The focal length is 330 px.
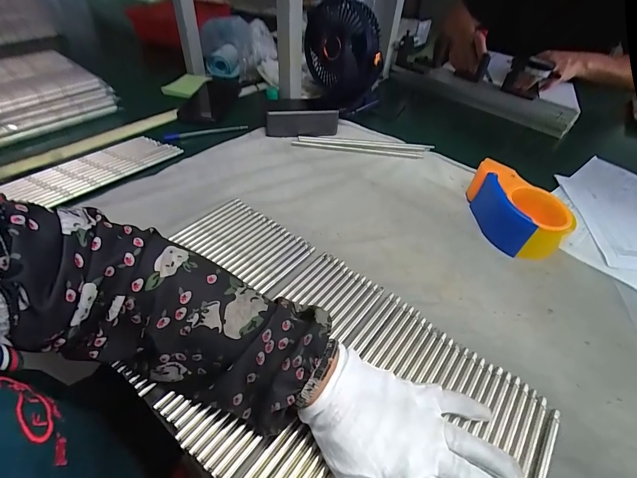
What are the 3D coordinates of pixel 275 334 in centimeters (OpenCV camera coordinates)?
(-3.1, 6.9, 24.1)

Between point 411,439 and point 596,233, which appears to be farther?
point 596,233

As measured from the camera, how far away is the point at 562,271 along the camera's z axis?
1.365ft

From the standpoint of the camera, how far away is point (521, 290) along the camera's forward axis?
0.389 m

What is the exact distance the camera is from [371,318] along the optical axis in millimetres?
343

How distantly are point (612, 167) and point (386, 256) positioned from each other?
0.516 m

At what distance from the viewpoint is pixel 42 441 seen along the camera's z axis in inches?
7.11

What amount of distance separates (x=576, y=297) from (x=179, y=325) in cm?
42.3

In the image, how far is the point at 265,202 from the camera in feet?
1.554

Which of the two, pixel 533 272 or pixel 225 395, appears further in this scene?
pixel 533 272

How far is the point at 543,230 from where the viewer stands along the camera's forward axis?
393 millimetres

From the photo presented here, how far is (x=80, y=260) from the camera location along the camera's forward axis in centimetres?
21.0

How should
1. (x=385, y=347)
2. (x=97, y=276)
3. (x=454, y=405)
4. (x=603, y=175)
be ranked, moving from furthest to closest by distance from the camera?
(x=603, y=175) → (x=385, y=347) → (x=454, y=405) → (x=97, y=276)

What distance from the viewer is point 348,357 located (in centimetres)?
26.0

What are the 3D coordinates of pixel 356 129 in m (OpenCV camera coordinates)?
(0.073, -0.210, 0.639)

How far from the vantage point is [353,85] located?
0.629 metres

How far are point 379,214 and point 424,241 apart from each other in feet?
0.230

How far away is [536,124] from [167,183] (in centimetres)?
75.1

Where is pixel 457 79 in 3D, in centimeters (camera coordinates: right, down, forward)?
(34.6, -39.8, 83.4)

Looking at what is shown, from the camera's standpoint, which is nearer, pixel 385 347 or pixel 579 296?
pixel 385 347

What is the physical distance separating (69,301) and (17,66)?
61.9 cm

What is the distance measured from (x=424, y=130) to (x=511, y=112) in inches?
7.88

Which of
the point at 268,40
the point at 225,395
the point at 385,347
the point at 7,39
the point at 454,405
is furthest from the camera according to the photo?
the point at 7,39
